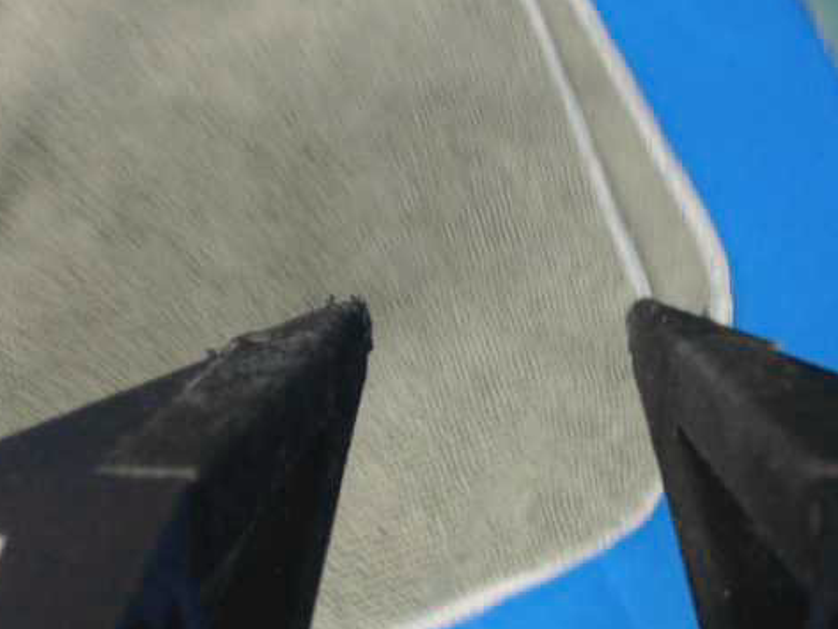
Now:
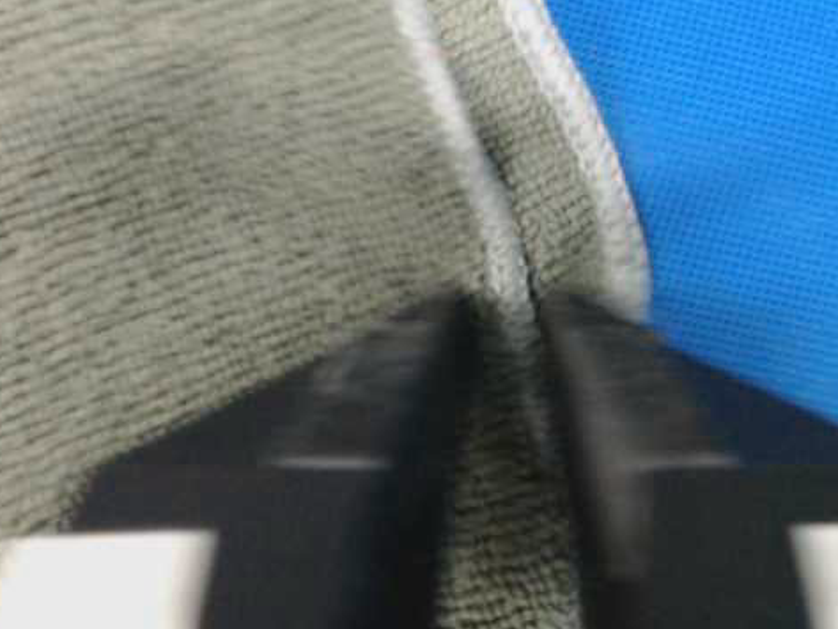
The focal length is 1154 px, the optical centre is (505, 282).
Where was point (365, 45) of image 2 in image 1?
[618, 117]
